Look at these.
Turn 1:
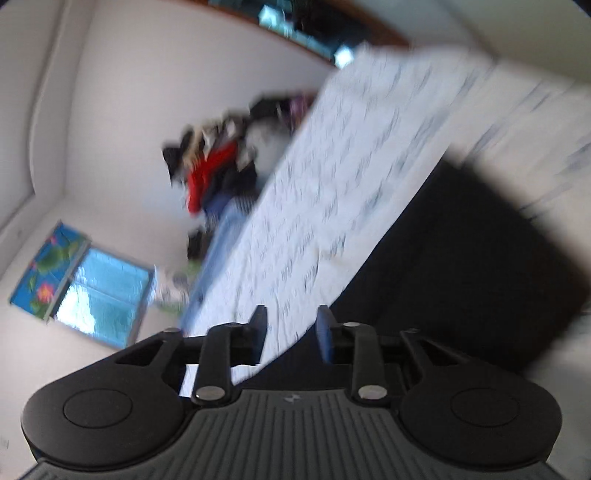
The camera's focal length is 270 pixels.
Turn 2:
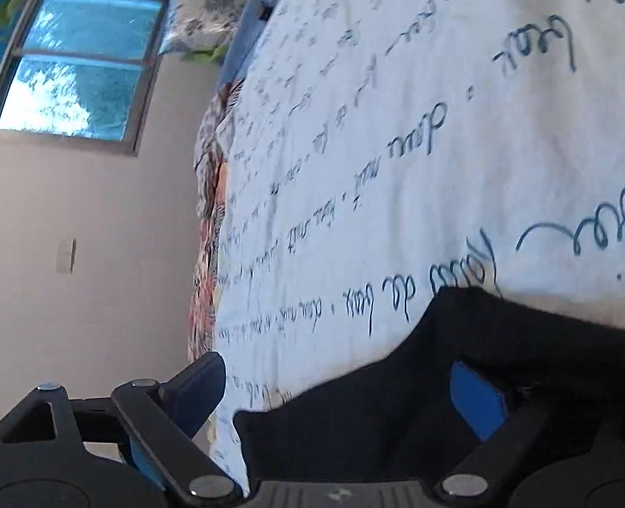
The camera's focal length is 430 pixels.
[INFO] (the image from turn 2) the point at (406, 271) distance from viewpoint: 157 mm
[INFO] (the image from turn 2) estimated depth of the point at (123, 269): 2095 mm
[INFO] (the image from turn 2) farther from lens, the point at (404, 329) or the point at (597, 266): The point at (404, 329)
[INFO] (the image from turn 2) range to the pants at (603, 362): 67 mm
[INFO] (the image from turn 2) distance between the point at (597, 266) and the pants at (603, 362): 23 mm
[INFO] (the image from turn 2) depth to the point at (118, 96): 2173 mm
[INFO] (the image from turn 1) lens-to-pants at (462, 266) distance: 120 mm
